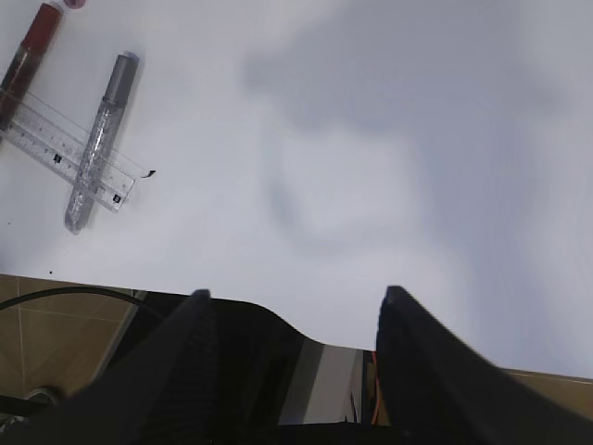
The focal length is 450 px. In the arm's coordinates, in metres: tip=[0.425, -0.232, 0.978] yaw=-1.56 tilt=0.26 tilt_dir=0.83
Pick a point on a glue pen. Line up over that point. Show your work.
Glue pen: pixel (97, 139)
Going straight down, the gripper lands at: (343, 175)
Gap right in the picture: about -0.166 m
Gap up in the picture: about 0.021 m
Picture right, in the arm's axes = (cos(yaw), sin(yaw)) = (cos(-1.56), sin(-1.56)) = (0.011, -1.000)
Picture up, in the arm's axes = (-sin(yaw), cos(yaw)) = (1.000, 0.011)
Move = gap right * picture right + gap up * picture up = -0.166 * (0.011, -1.000) + 0.021 * (1.000, 0.011) = (0.019, 0.166) m
New position = tip + move = (0.425, -0.232) + (0.019, 0.166) = (0.444, -0.066) m
Length of the move = sqrt(0.019^2 + 0.166^2) = 0.167 m
Lined up before the move (within 0.02 m)? 0.167 >= 0.02, so no
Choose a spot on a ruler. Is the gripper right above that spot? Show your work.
Ruler: pixel (56, 149)
Going straight down, the gripper lands at: (343, 175)
Gap right in the picture: about -0.200 m
Gap up in the picture: about 0.012 m
Picture right, in the arm's axes = (cos(yaw), sin(yaw)) = (cos(-1.56), sin(-1.56)) = (0.011, -1.000)
Picture up, in the arm's axes = (-sin(yaw), cos(yaw)) = (1.000, 0.011)
Move = gap right * picture right + gap up * picture up = -0.200 * (0.011, -1.000) + 0.012 * (1.000, 0.011) = (0.010, 0.200) m
New position = tip + move = (0.425, -0.232) + (0.010, 0.200) = (0.435, -0.032) m
Length of the move = sqrt(0.010^2 + 0.200^2) = 0.200 m
Lined up (within 0.02 m)? 0.200 >= 0.02, so no
